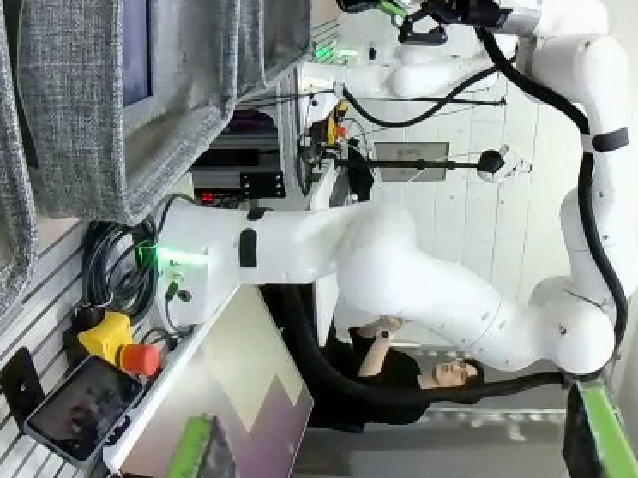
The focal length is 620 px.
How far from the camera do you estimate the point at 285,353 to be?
4.378 ft

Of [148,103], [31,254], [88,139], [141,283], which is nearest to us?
[31,254]

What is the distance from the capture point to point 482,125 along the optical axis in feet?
11.82

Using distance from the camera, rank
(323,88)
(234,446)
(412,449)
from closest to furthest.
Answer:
(234,446)
(323,88)
(412,449)

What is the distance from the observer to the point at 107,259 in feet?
2.51

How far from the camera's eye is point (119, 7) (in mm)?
301

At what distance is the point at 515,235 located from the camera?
12.781 feet

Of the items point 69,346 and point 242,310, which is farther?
point 242,310

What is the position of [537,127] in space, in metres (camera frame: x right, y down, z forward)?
(1.317, -0.684, 3.563)

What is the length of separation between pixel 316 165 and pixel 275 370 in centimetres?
113.6

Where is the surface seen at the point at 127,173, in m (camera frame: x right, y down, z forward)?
(-0.140, -0.048, 0.438)

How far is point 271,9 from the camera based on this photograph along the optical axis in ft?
2.94

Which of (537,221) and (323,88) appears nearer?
(323,88)

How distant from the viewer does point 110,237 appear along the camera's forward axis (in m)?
0.77

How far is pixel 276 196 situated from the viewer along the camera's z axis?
2.11 m

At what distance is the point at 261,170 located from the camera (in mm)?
2080

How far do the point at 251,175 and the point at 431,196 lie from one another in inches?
79.29

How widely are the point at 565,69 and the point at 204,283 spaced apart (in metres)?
0.59

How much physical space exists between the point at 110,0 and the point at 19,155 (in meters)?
0.09

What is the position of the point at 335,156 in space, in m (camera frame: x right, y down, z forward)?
(0.063, -0.329, 2.464)

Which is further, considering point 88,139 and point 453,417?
point 453,417

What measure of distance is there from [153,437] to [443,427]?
345.0 cm

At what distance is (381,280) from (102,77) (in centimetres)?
57.4
